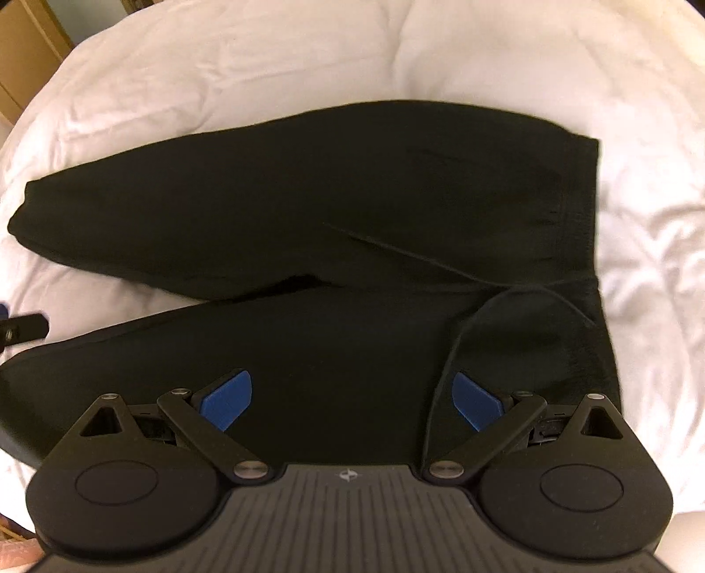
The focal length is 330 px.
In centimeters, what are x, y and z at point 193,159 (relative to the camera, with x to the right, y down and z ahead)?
(-19.5, -17.1, 33.7)

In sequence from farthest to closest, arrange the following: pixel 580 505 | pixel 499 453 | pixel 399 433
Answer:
pixel 399 433 → pixel 499 453 → pixel 580 505

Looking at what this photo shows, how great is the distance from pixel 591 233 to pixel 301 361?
30.0 cm

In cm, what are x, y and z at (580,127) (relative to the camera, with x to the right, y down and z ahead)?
(26.7, -20.4, 27.6)

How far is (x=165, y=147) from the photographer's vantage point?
352mm

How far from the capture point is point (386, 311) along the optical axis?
256 millimetres

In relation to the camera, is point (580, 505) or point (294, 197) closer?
point (580, 505)

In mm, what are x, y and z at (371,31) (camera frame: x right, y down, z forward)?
(29, -442, 403)

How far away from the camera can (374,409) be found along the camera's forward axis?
238 millimetres

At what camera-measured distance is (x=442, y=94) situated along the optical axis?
32.9 centimetres

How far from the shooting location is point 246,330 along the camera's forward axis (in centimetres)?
25.5

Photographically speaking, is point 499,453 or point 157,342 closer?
point 499,453

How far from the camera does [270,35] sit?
0.436 meters

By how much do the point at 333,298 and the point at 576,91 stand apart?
0.389 meters

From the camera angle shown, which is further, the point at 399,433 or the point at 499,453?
the point at 399,433

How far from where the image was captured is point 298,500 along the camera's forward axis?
4.9cm

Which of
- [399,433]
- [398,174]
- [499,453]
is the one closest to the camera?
[499,453]

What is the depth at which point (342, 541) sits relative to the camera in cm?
4.0

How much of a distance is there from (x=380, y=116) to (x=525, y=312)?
9.78 inches

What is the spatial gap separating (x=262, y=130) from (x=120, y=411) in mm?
357

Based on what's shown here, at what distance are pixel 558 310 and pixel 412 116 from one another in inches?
9.60

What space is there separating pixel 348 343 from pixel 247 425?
0.105 meters

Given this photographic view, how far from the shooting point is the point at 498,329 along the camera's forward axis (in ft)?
0.814
